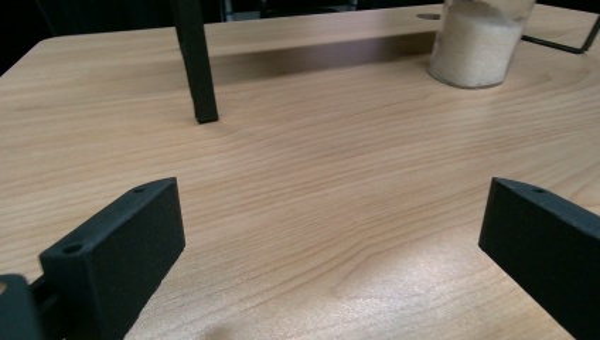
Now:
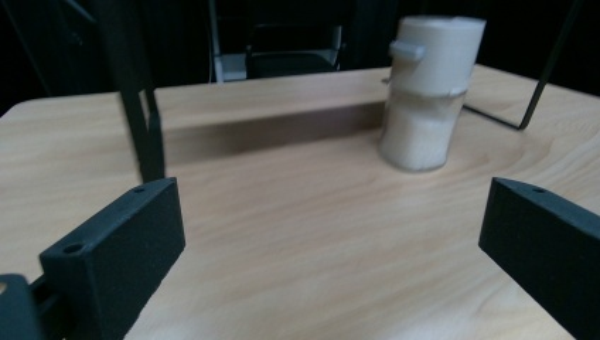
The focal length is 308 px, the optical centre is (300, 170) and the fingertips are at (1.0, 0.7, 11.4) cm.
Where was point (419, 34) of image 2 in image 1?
out of view
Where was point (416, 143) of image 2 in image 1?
[476, 56]
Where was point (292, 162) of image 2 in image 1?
[337, 83]
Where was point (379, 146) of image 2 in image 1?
[429, 68]
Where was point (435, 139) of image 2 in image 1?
[497, 50]
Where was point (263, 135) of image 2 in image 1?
[303, 61]
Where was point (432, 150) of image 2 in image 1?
[492, 64]
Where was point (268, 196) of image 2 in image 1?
[319, 110]
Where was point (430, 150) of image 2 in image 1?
[491, 64]
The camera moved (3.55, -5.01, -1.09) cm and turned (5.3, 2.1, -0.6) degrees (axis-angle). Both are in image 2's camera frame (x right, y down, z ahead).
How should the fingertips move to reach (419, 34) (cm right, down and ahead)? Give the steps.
In image 1: out of view, so can't triangulate
Depth ≈ 26.7 cm
Right of the camera = (x - centre x) * depth / focal length = (419 - 300) * 26.7 / 308 = 10.3 cm
Down from the camera = (y - centre y) * depth / focal length = (34 - 170) * 26.7 / 308 = -11.8 cm
From the fingertips = (right, down, depth) - fingertips = (10.3, -11.8, 26.7) - (1.0, 0.7, 11.4) = (9.3, -12.5, 15.3) cm
Between the fingers? no
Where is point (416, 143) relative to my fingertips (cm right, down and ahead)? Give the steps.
In image 1: (476, 56)
Lens distortion: small
Corrected for the turn = (476, 56) rotated by (-5.3, -2.1, 0.6) degrees = (458, 91)
Shift in y = 91 - 143 = -52 px
Pixels from centre = 91 - 170 = -79 px
Depth = (focal length * move down - pixels from centre * move ahead) / shift = (308 * (-5.01) - (-79) * (-1.09)) / (-52) = (-1543.08 - 86.11) / (-52) = -1629.19 / (-52) = 31.3 cm
Right of the camera = (x - centre x) * depth / focal length = (416 - 300) * 31.3 / 308 = 11.8 cm
Down from the camera = (y - centre y) * depth / focal length = (143 - 170) * 31.3 / 308 = -2.7 cm
From the fingertips = (right, down, depth) - fingertips = (11.8, -2.7, 31.3) - (1.0, 0.7, 11.4) = (10.8, -3.4, 19.9) cm
Between the fingers? no
